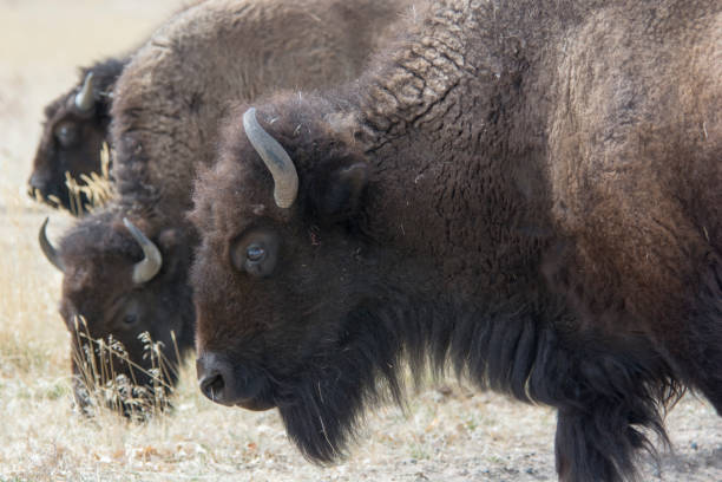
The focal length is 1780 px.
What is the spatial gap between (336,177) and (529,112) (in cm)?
83

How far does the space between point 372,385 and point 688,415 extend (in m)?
3.15

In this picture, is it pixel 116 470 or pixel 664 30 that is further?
pixel 116 470

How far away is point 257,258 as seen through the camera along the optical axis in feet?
24.4

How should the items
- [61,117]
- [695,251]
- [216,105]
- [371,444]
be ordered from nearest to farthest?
[695,251], [371,444], [216,105], [61,117]

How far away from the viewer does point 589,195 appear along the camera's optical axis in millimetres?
6805

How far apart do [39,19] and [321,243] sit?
235ft

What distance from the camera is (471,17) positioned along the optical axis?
7.66 metres

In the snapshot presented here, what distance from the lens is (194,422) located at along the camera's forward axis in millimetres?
10930

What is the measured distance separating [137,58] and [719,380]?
671 centimetres

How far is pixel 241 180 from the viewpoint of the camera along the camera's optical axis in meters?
7.41

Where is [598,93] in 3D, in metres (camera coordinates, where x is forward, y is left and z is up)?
(6.86, -0.92, 0.57)

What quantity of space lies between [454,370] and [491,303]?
55 cm

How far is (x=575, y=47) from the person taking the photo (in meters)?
7.11

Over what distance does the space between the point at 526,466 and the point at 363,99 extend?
8.52 feet

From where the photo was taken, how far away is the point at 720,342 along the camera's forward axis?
6687 millimetres

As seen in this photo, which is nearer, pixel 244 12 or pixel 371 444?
pixel 371 444

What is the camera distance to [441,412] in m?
11.1

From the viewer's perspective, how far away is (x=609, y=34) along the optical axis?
275 inches

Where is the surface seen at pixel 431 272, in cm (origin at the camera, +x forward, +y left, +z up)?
(766, -30, -13)

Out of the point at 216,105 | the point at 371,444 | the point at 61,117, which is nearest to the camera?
the point at 371,444

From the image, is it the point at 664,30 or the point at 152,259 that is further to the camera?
the point at 152,259

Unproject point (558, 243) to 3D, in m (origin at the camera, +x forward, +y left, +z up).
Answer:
(7.18, -0.80, -0.01)
